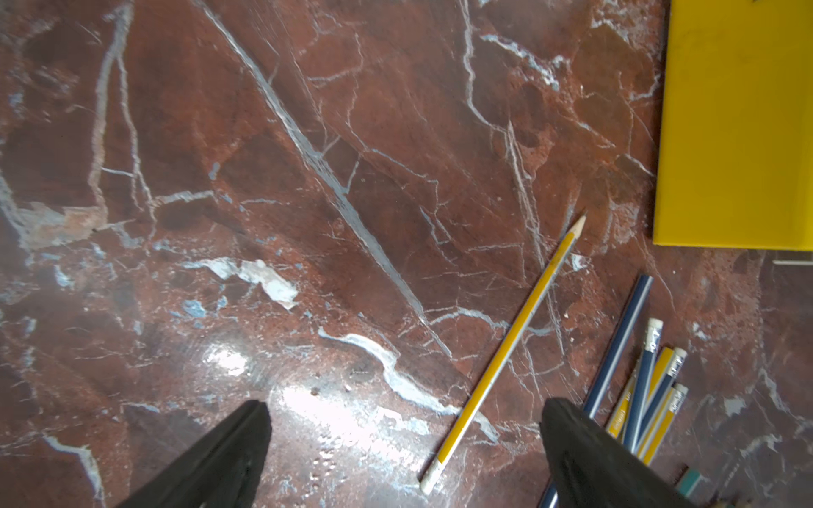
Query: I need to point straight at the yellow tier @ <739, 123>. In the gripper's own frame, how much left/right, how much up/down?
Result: 16.6 centimetres to the right; 7.8 centimetres up
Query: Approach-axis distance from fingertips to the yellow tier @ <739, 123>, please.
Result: 9.0 centimetres
